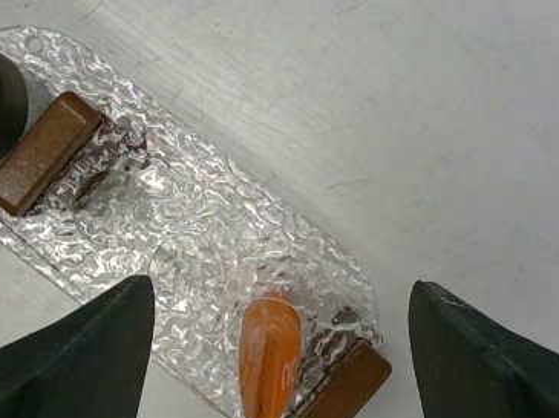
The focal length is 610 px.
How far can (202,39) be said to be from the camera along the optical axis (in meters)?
0.344

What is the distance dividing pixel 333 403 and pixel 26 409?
201mm

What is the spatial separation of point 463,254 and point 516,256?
0.031 m

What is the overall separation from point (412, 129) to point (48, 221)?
8.39 inches

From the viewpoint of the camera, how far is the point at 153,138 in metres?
0.341

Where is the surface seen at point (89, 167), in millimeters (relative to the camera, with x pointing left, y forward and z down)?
(86, 274, -19)

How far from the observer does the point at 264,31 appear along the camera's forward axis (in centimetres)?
34.4

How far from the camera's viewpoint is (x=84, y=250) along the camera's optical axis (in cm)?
34.2

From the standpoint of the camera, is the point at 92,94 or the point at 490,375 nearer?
the point at 490,375

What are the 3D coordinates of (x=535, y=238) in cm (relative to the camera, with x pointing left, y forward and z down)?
(-14.8, 34.4, 1.7)

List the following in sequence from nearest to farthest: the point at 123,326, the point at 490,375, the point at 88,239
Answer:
the point at 490,375 → the point at 123,326 → the point at 88,239

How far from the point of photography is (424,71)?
1.129ft

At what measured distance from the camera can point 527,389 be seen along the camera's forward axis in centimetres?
8.0

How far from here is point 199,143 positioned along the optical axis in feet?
1.123

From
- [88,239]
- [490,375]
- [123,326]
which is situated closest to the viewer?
[490,375]

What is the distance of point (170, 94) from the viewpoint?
1.131 feet

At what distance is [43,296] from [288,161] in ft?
0.524

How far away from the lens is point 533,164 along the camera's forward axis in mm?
344

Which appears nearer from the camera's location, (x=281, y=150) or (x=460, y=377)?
(x=460, y=377)

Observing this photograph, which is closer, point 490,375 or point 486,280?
point 490,375

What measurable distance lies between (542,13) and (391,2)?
8.8 centimetres

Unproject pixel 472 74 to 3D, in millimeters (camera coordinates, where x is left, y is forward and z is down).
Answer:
(-111, 344, -77)

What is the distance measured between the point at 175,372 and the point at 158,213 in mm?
91
